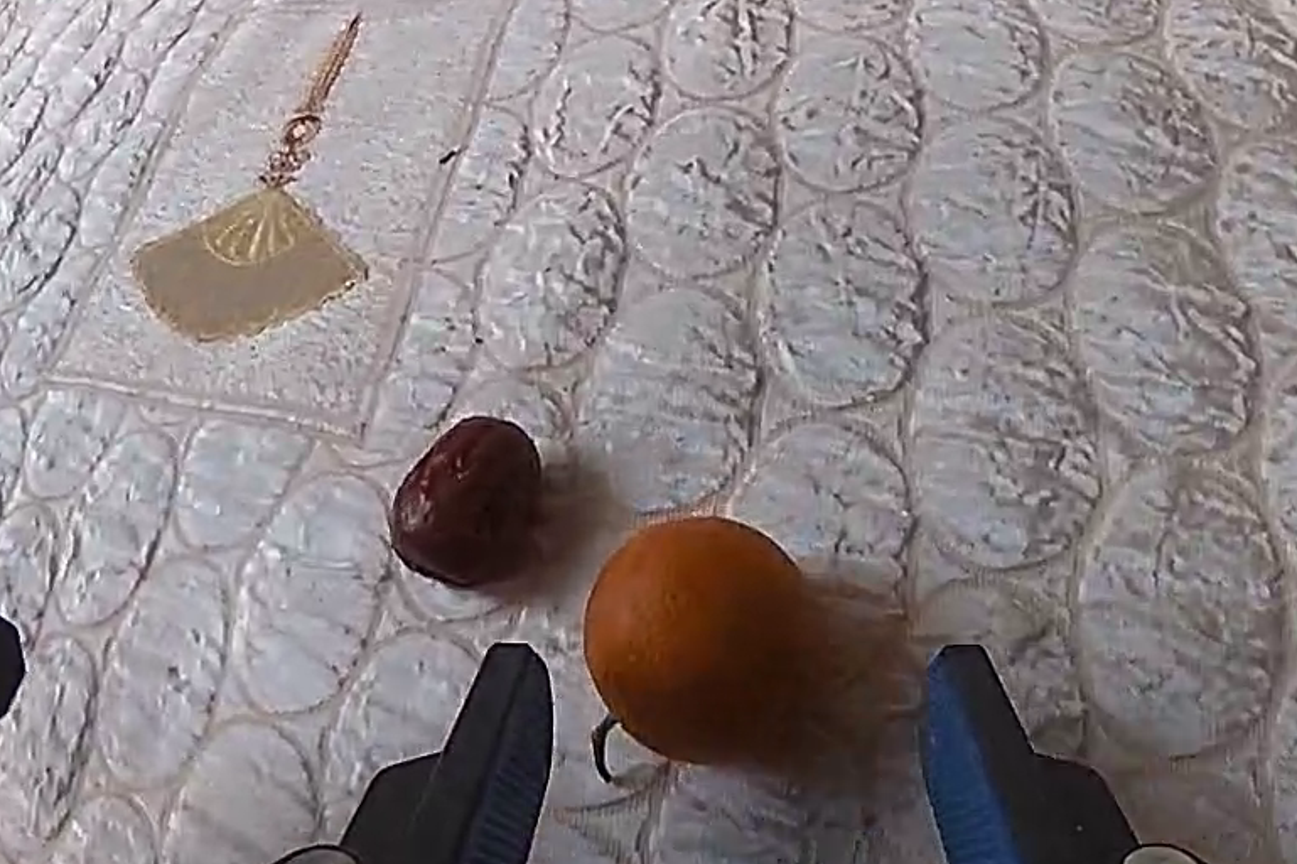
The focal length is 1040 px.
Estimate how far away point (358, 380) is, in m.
0.19
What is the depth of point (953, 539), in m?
0.15
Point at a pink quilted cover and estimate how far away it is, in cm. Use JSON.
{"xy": [1218, 262], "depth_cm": 16.6}
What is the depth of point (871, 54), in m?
0.21
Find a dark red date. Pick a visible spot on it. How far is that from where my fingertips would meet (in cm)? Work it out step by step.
Where the fingertips would meet: at (726, 698), depth: about 12.9 cm
Dark red date: at (468, 498), depth: about 15.6 cm
Ahead = object depth - fingertip depth = 15.6 - 12.9 = 2.7 cm
Right of the fingertips: about -3.9 cm
Down from the fingertips: about -2.3 cm
Distance = sqrt(ahead^2 + right^2 + down^2) = sqrt(2.7^2 + (-3.9)^2 + (-2.3)^2) = 5.3 cm
